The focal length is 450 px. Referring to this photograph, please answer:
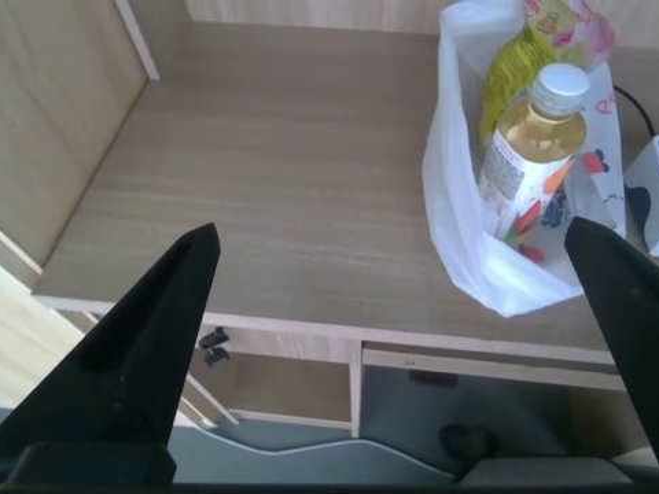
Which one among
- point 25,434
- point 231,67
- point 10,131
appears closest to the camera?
point 25,434

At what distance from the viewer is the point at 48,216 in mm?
473

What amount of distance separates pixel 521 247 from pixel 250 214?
283mm

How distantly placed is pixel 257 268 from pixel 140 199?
0.163 metres

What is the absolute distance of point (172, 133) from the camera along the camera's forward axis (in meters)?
0.568

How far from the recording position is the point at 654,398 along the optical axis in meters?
0.090

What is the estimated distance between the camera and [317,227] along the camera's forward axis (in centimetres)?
48.4

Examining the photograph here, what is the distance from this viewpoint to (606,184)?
42.0 centimetres

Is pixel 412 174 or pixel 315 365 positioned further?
pixel 315 365

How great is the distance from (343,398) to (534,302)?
2.248 ft

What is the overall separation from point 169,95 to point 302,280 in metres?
0.336

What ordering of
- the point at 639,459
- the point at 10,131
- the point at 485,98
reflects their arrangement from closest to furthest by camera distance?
the point at 10,131 → the point at 485,98 → the point at 639,459

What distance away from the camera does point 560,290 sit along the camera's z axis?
1.121ft

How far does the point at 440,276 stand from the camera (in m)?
0.445

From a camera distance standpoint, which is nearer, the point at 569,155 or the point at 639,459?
the point at 569,155

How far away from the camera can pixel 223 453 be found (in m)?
1.030

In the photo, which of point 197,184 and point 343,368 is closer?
point 197,184

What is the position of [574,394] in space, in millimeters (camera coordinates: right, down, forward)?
(575, 347, 1041)

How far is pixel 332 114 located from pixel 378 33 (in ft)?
0.623

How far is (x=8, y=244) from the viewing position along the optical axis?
43.2 cm

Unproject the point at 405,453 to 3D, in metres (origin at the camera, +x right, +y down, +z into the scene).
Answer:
(0.172, 0.467, 1.014)

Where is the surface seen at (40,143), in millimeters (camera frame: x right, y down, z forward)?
(-280, -100, 455)

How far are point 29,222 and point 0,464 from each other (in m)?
0.454
